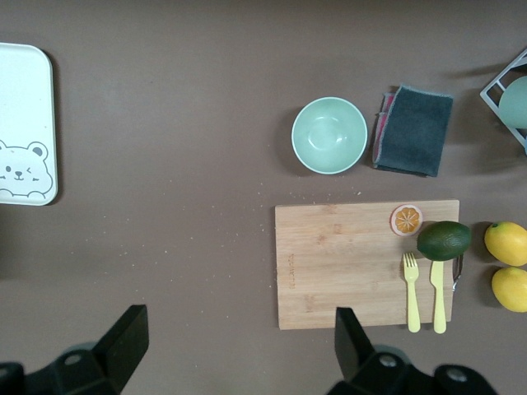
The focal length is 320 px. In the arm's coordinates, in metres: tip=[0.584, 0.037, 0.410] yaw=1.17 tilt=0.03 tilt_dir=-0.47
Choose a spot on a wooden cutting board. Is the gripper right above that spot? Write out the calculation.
Wooden cutting board: at (339, 251)
Going straight down, the gripper lands at: (257, 199)
Error right in the picture ≈ 0.146 m
Error up in the picture ≈ -0.094 m
Picture right, in the arm's axes = (cos(yaw), sin(yaw)) = (cos(1.17), sin(1.17)) = (0.390, 0.921)
Picture up, in the arm's axes = (-sin(yaw), cos(yaw)) = (-0.921, 0.390)
Move = error right × picture right + error up × picture up = 0.146 × (0.390, 0.921) + (-0.094) × (-0.921, 0.390) = (0.144, 0.098) m
New position = tip + move = (0.584, 0.037) + (0.144, 0.098) = (0.728, 0.135) m
Length of the move = √(0.144² + 0.098²) = 0.174 m
Lined up (within 0.02 m)? 0.174 ≥ 0.02, so no
